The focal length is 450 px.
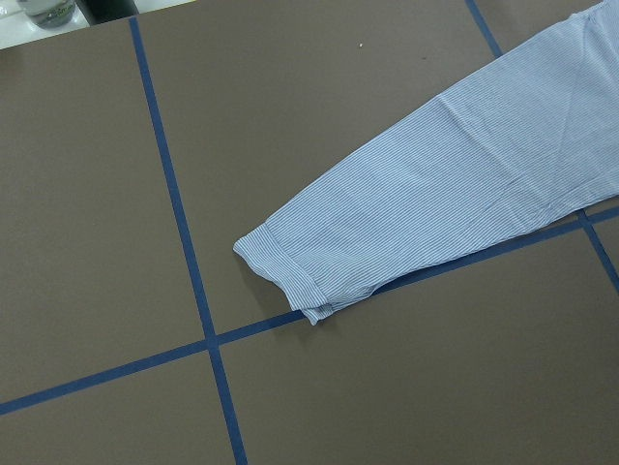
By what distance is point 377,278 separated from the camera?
1.442ft

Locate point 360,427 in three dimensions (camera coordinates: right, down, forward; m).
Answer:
(0.045, 0.174, 0.407)

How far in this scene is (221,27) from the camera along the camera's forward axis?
0.534m

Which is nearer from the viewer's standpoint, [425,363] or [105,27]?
[425,363]

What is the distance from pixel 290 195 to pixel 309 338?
0.488 ft

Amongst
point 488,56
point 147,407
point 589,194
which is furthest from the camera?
point 488,56

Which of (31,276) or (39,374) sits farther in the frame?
(31,276)

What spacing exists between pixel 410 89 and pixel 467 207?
5.99 inches

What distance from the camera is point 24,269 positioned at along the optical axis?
445 mm

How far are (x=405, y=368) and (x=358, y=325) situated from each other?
5.9cm

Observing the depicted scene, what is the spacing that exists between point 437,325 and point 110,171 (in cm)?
37.1

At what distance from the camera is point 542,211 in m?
0.469

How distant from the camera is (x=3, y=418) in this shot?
0.405 meters

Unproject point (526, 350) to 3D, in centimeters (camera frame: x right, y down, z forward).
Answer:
(20.6, 11.0, 42.8)

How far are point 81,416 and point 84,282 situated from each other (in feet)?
0.406

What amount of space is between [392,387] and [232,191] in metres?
0.251

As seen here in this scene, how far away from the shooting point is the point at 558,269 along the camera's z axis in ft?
1.484

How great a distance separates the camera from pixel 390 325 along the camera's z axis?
434mm

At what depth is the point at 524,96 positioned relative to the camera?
51.0 centimetres

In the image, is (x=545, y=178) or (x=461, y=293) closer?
(x=461, y=293)

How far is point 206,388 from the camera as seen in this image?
0.415 metres

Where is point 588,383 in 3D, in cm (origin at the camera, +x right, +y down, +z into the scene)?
(26.1, 13.9, 42.0)

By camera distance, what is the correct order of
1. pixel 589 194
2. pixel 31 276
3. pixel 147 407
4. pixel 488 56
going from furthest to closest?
pixel 488 56
pixel 589 194
pixel 31 276
pixel 147 407
